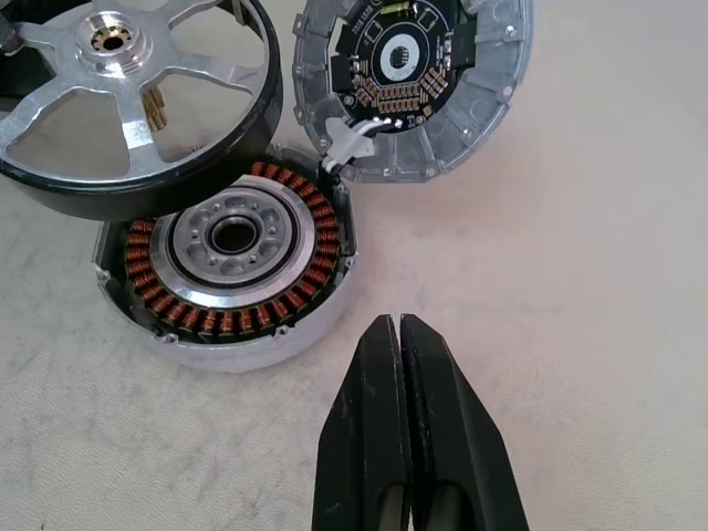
Input: What depth does the camera see the lid at pixel (415, 83) at?
[A] 146 mm
[B] 76 mm
Output: A
Input: Guess how far the housing at pixel (226, 260) is from the lens.
[A] 70 mm
[B] 149 mm
Output: B
Input: How far away does the surface at (501, 449) sit from the point where this was shot?
[A] 41 mm
[B] 66 mm
Output: B
Input: If I'm looking through this camera, how far away is the surface at (351, 163)?
[A] 161 mm
[B] 84 mm
[C] 307 mm
Output: A
Input: Range to the surface at (267, 66)?
[A] 28 mm
[B] 250 mm
[C] 58 mm
[D] 121 mm
Output: D
Input: What's the depth to the surface at (301, 274)?
[A] 151 mm
[B] 326 mm
[C] 70 mm
Output: A
